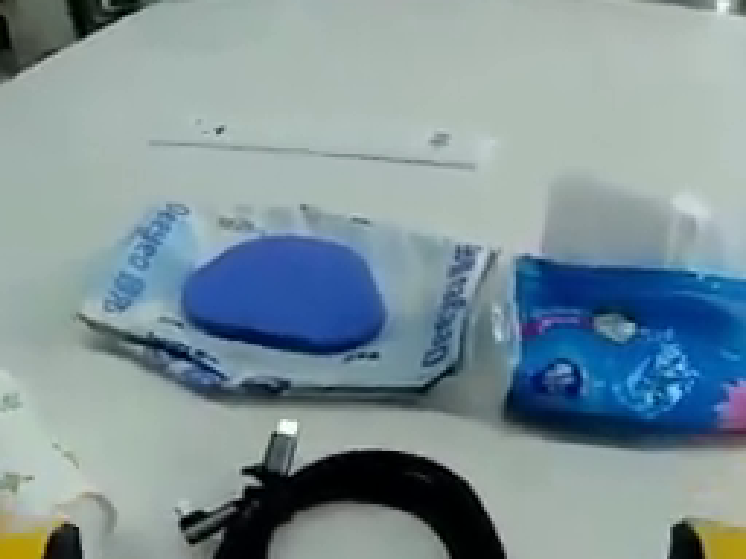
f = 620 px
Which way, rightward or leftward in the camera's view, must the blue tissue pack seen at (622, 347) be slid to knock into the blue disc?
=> leftward
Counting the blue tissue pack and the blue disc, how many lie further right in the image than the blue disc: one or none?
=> one
